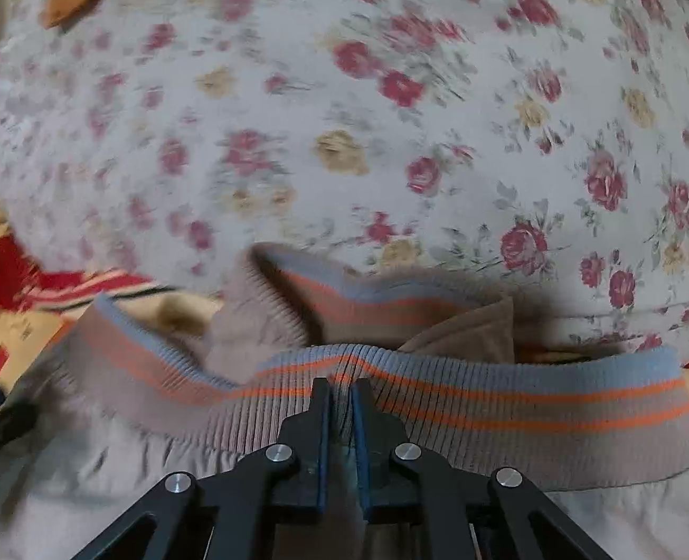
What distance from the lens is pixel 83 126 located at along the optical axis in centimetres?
22.0

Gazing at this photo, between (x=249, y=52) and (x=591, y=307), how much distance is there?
24.7cm

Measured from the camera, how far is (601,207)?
12.6 cm

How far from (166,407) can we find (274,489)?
11.1cm

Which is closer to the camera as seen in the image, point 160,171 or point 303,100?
point 303,100

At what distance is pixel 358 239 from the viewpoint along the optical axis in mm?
171

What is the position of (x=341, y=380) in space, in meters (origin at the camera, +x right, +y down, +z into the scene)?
(-0.001, 0.039, 0.124)

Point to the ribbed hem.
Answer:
(516, 407)

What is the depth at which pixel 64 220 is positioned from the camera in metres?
0.257

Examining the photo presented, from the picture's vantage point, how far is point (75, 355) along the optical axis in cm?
15.5

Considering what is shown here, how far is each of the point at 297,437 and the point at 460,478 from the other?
46 mm

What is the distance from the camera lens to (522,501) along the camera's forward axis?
5.3 cm

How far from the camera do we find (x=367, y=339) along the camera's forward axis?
0.168 m

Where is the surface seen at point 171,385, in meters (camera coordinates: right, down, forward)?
(-0.095, 0.057, 0.154)

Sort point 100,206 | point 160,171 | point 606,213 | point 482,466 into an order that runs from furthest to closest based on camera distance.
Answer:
point 100,206
point 160,171
point 606,213
point 482,466

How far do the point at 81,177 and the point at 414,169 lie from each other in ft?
1.000

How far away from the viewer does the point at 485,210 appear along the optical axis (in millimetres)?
146

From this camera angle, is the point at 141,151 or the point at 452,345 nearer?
the point at 452,345
